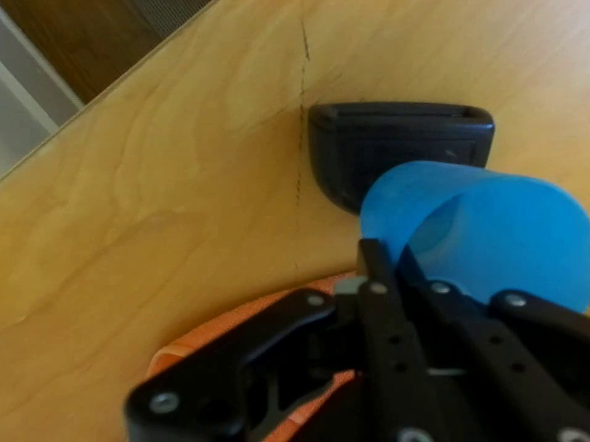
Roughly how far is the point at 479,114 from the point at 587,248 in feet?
0.350

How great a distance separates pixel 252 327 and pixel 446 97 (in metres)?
0.214

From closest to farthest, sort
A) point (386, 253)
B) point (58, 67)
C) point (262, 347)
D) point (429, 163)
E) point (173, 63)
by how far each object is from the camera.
point (262, 347)
point (386, 253)
point (429, 163)
point (173, 63)
point (58, 67)

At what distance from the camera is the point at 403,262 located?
0.149 meters

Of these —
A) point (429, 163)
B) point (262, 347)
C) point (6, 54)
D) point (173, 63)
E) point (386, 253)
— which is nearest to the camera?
point (262, 347)

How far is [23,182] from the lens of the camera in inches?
10.52

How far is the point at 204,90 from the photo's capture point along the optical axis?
25.9 centimetres

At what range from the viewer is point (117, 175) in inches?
10.62

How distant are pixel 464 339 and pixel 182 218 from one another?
0.698 ft

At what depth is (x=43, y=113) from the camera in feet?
2.823

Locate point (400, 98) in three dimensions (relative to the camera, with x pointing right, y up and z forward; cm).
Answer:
(6.2, 7.3, 26.7)

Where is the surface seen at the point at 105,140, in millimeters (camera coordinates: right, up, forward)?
(-110, 47, 263)

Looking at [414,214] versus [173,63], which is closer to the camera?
[414,214]

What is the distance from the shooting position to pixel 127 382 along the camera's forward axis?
0.311 meters

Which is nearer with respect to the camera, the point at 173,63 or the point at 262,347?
the point at 262,347

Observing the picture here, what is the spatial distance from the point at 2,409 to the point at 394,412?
0.336 metres

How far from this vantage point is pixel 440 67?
0.263 meters

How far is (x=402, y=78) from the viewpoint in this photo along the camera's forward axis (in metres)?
0.264

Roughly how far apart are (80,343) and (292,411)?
236mm

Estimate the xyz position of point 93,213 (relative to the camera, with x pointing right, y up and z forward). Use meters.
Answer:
(-0.122, 0.005, 0.275)

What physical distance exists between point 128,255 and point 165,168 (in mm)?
62

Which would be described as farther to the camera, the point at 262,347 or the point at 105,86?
the point at 105,86

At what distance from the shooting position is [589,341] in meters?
0.103
